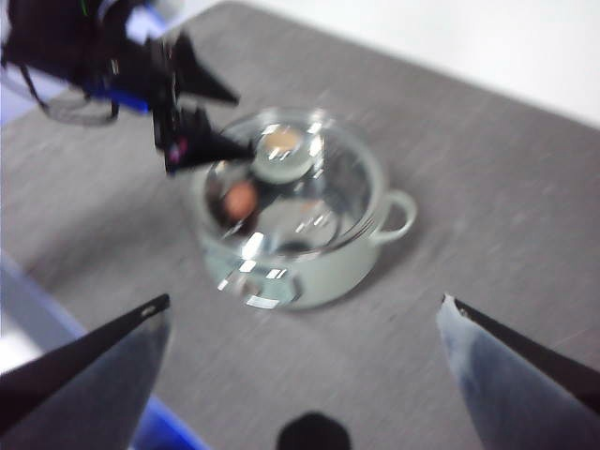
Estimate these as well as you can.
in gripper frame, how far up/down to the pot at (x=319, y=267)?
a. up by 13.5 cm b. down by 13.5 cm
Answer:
b. down by 13.5 cm
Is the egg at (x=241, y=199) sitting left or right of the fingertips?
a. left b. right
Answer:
a. left
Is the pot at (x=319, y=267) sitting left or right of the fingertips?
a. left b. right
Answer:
b. right
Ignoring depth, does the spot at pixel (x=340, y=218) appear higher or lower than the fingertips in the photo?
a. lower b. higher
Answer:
b. higher
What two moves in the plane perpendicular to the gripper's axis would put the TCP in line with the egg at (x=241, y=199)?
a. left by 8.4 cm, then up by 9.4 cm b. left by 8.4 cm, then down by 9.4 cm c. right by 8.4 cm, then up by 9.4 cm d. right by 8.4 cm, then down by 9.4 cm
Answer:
b. left by 8.4 cm, then down by 9.4 cm
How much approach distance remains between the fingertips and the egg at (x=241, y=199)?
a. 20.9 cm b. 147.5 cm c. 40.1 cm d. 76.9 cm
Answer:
c. 40.1 cm
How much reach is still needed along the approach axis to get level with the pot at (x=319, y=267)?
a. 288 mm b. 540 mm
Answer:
a. 288 mm
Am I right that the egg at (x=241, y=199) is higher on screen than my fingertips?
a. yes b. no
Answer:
a. yes
